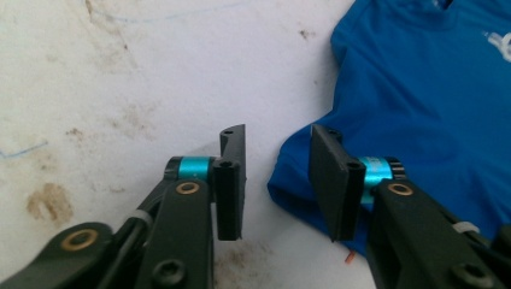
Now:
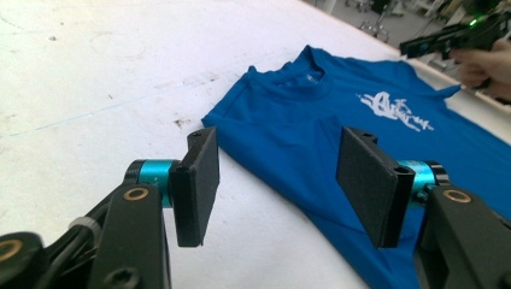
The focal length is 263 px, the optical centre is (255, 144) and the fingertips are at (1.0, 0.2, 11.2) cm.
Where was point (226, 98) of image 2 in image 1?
[351, 12]
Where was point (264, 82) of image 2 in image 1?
[389, 0]
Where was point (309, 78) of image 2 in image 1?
[434, 4]
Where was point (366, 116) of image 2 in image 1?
[493, 61]
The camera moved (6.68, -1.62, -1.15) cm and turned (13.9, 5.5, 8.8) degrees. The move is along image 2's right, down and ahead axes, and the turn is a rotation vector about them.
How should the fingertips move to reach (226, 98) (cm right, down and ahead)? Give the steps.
In image 1: (351, 12)
Lens distortion: small
Corrected for the turn = (351, 12) rotated by (-13.9, -5.5, -8.8) degrees = (302, 77)
Shift in x = 302 - 226 = 76 px
Pixels from centre = 302 - 255 = 47 px
Depth = (focal length × move right - pixels from centre × move ahead) / shift = (263 × 6.68 - 47 × (-1.15)) / 76 = (1756.84 - (-54.05)) / 76 = 1810.89 / 76 = 23.8 cm
Right of the camera = (x - centre x) × depth / focal length = (226 - 255) × 23.8 / 263 = -2.6 cm
Down from the camera = (y - centre y) × depth / focal length = (98 - 144) × 23.8 / 263 = -4.2 cm
From the fingertips = (right, down, depth) - fingertips = (-2.6, -4.2, 23.8) - (1.0, 0.2, 11.2) = (-3.6, -4.4, 12.6) cm
Between the fingers? no
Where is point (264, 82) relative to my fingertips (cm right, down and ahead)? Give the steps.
In image 1: (389, 0)
Lens distortion: small
Corrected for the turn = (389, 0) rotated by (-13.9, -5.5, -8.8) degrees = (332, 64)
Shift in x = 332 - 264 = 68 px
Pixels from centre = 332 - 255 = 77 px
Depth = (focal length × move right - pixels from centre × move ahead) / shift = (263 × 6.68 - 77 × (-1.15)) / 68 = (1756.84 - (-88.55)) / 68 = 1845.39 / 68 = 27.1 cm
Right of the camera = (x - centre x) × depth / focal length = (264 - 255) × 27.1 / 263 = 0.9 cm
Down from the camera = (y - centre y) × depth / focal length = (82 - 144) × 27.1 / 263 = -6.4 cm
From the fingertips = (right, down, depth) - fingertips = (0.9, -6.4, 27.1) - (1.0, 0.2, 11.2) = (-0.1, -6.6, 15.9) cm
Between the fingers? no
